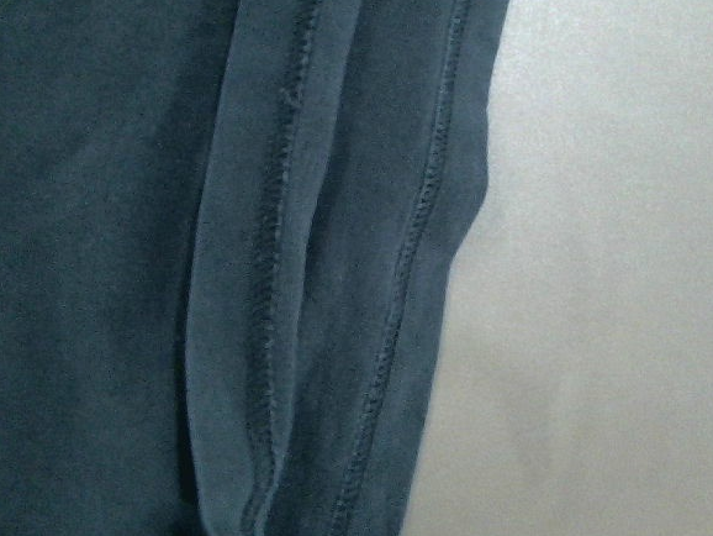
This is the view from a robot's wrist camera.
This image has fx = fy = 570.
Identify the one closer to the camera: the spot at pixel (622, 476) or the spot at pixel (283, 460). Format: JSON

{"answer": "spot at pixel (283, 460)"}

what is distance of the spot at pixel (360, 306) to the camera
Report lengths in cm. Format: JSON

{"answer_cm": 16.1}

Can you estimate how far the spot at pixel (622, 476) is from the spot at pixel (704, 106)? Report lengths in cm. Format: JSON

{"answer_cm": 13.1}

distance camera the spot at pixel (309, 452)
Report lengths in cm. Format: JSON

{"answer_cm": 15.8}

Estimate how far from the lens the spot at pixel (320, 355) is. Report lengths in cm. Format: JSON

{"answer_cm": 15.8}

